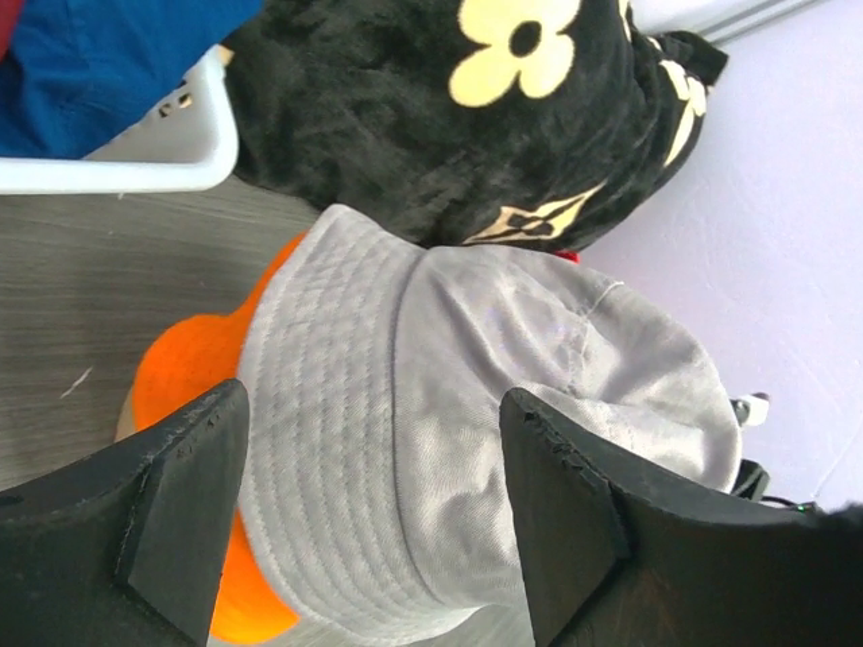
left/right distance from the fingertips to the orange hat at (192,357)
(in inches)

Left: 2.9 inches

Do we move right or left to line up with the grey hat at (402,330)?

Right

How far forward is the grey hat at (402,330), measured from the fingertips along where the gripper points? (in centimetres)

Around 5.7 centimetres

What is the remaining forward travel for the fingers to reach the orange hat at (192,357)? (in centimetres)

Around 5.8 centimetres

